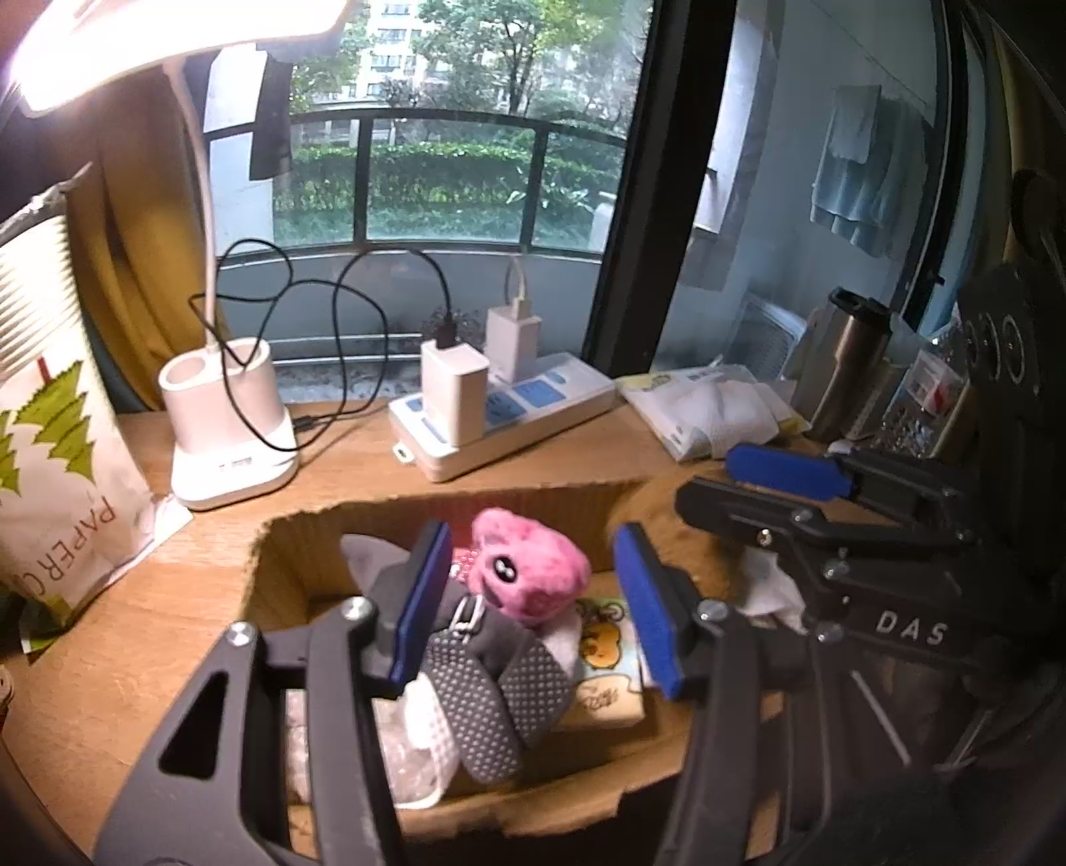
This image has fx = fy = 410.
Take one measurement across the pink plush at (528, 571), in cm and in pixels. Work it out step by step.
Real size ≈ 4.9 cm
Edge pixels: (472, 538), (576, 600)
Apparent size = √((576 - 472)² + (600 - 538)²) = 121 px
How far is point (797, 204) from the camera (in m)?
1.42
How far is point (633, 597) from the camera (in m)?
0.10
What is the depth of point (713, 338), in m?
2.17
